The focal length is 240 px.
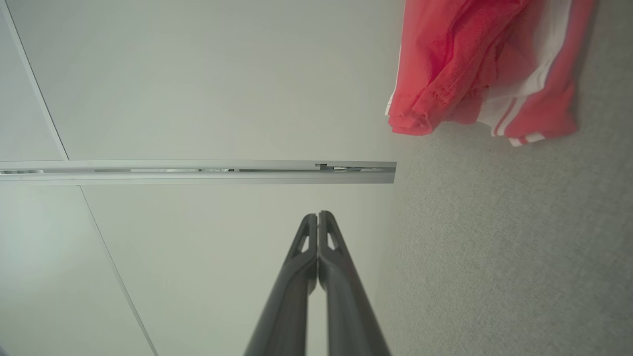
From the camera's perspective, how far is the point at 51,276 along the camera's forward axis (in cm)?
81.8

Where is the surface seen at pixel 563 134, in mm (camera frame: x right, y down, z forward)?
(141, -36, 133)

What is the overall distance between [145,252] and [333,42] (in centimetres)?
86.9

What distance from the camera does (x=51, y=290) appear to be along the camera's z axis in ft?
2.747

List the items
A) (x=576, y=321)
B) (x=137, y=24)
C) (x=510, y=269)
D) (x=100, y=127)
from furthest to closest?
(x=100, y=127) > (x=137, y=24) > (x=510, y=269) > (x=576, y=321)

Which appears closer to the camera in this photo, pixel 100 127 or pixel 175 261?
pixel 100 127

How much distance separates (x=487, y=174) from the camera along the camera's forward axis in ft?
0.634

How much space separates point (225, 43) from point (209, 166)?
0.325m

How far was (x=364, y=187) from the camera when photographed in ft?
2.457

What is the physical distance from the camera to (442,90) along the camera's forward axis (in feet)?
0.450

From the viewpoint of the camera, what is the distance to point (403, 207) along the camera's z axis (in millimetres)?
379

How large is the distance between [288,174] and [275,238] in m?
0.226

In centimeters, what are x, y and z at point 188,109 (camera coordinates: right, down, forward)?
(-34.2, -23.7, 64.9)

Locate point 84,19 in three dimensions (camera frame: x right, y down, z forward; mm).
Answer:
(-556, -429, 549)

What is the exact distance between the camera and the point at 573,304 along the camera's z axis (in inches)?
4.90

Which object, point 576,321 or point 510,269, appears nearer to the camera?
point 576,321

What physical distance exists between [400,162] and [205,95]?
0.535 metres

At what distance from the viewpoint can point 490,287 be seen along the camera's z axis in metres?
0.182

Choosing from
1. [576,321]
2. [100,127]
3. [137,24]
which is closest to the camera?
[576,321]

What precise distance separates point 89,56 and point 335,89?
0.625 m

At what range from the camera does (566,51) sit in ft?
0.421

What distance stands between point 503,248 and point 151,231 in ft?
2.993

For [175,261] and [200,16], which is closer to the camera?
[200,16]
